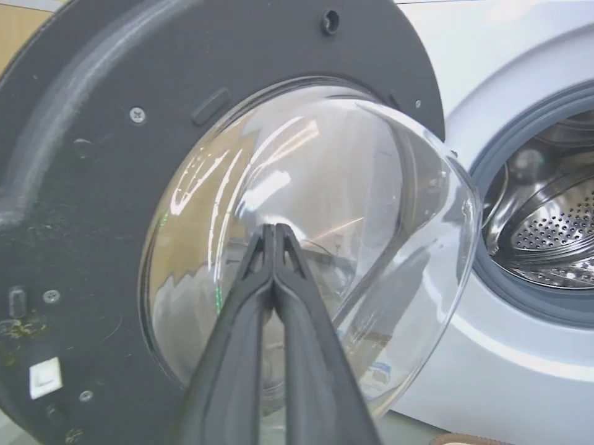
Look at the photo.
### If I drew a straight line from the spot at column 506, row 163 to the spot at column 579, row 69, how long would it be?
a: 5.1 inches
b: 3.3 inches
a

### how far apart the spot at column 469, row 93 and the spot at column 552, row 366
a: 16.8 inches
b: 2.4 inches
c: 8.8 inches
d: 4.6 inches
a

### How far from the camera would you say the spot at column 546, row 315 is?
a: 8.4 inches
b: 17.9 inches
b

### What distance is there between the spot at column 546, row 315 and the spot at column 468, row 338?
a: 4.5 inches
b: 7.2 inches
a

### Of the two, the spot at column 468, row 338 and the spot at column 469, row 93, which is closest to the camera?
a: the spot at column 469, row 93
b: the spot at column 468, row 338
a

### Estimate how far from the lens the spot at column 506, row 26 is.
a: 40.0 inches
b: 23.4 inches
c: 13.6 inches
c

